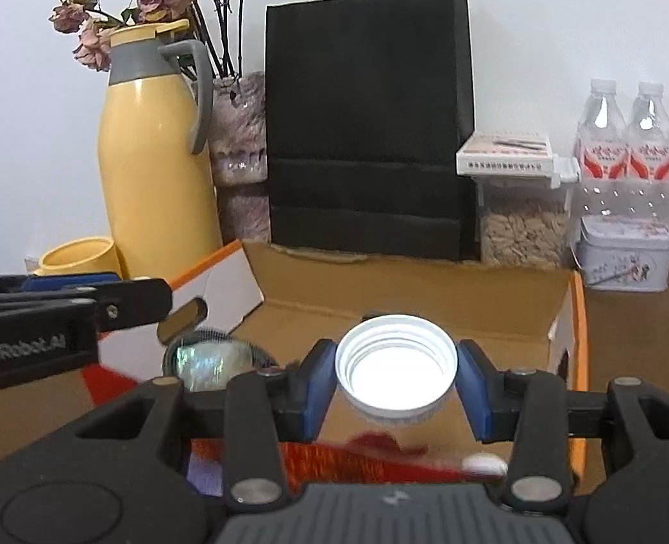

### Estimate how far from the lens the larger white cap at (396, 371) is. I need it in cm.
13.9

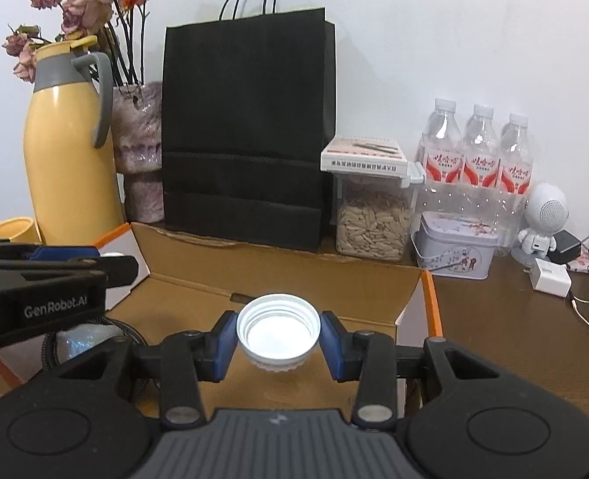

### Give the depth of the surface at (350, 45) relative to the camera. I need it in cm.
44.1

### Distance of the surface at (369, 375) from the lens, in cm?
7.3

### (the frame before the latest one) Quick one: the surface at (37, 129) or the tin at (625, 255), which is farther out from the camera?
surface at (37, 129)

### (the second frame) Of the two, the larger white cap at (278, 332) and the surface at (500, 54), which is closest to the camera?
larger white cap at (278, 332)

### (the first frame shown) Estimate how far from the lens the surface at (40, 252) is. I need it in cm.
115.9

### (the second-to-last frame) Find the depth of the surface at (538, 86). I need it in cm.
53.6

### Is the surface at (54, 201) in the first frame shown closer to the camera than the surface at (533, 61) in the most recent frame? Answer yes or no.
No.

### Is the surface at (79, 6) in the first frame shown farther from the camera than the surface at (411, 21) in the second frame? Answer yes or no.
Yes.

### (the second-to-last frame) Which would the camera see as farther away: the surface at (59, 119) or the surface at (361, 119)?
surface at (59, 119)

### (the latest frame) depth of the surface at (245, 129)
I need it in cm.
42.6

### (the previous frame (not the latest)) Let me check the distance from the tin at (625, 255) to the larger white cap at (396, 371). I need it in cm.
42.6

